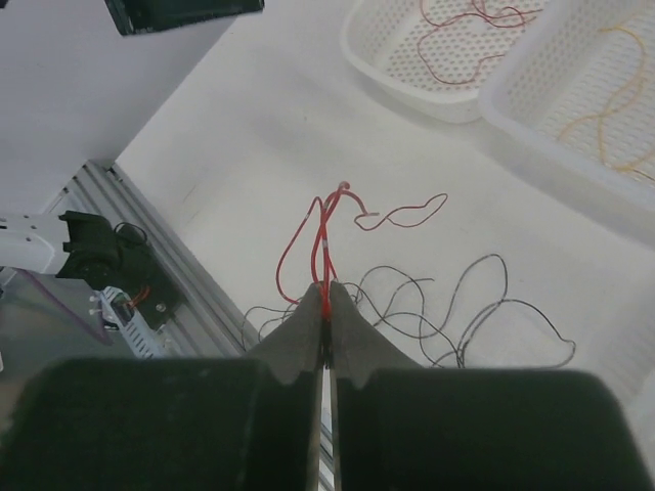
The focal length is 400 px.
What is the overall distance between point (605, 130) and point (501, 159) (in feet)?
0.36

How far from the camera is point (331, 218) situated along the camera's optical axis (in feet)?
1.78

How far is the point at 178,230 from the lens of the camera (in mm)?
641

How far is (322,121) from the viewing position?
0.60 m

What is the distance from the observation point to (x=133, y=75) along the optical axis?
29.35 inches

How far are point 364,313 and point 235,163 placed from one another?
32.7cm

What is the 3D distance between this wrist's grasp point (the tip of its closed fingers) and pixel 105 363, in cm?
11.6

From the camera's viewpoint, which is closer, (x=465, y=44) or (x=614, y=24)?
(x=614, y=24)

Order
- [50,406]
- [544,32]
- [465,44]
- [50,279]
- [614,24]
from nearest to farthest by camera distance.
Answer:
[50,406], [544,32], [614,24], [465,44], [50,279]

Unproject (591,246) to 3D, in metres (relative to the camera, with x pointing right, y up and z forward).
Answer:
(0.278, 0.005, 0.419)

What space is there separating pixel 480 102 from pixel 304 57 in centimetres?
35.7

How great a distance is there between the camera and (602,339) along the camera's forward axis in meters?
0.39

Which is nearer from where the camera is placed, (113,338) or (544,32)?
(544,32)

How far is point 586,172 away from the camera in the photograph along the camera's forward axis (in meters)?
0.34

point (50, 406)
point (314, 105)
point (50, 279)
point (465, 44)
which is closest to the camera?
point (50, 406)

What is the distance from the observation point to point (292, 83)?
64.3 centimetres

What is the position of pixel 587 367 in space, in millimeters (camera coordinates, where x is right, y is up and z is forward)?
(254, -115, 388)

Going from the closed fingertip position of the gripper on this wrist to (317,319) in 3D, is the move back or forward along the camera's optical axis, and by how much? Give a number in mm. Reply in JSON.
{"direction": "back", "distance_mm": 43}

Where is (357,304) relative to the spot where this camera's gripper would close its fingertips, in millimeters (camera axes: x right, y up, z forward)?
(37, -48, 343)

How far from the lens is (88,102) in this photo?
2.373 ft

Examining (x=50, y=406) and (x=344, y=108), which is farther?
(x=344, y=108)

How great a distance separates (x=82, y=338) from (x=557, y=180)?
72.8cm

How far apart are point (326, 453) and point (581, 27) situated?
557mm

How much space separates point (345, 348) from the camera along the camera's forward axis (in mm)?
87

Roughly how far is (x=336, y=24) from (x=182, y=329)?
539 mm

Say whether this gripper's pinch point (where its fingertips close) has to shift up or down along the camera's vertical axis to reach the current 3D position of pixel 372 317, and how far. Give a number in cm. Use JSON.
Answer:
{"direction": "down", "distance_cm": 6.3}

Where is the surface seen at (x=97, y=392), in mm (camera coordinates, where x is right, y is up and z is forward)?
(-19, -12, 33)
